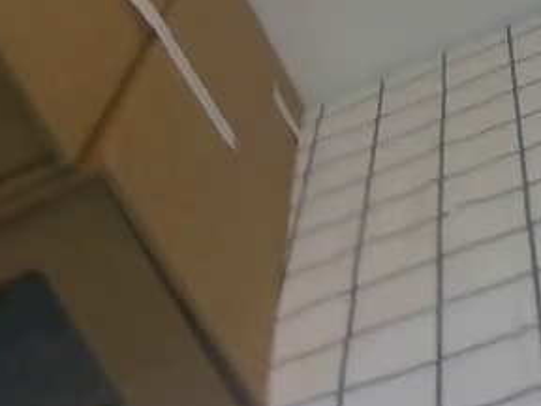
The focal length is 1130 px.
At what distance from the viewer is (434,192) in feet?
2.007

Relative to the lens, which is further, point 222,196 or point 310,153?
point 310,153

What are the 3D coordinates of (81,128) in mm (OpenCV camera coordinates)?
(-77, -31, 475)

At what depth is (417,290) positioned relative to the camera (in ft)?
1.769

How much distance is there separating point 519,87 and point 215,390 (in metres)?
0.280

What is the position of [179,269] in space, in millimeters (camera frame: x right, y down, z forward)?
(-39, 29, 496)

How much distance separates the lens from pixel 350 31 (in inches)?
30.57

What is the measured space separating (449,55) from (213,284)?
316 millimetres

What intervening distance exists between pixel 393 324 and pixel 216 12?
258mm

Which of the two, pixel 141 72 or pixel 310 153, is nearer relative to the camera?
pixel 141 72

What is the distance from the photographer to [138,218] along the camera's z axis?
0.480 metres

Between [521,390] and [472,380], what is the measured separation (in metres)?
0.026

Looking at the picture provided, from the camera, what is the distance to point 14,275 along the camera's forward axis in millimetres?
494

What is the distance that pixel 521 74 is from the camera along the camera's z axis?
68.5 centimetres

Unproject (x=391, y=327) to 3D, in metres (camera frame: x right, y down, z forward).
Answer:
(0.056, 0.058, 0.525)

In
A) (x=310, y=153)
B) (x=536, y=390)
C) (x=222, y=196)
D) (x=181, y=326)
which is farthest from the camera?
(x=310, y=153)

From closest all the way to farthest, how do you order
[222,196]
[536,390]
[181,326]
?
1. [536,390]
2. [181,326]
3. [222,196]

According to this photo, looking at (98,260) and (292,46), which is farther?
(292,46)

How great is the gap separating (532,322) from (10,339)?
226mm

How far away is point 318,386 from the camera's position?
51.7 centimetres

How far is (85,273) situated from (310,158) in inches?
10.87

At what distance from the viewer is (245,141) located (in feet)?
2.129

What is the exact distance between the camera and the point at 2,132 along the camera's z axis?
18.13 inches
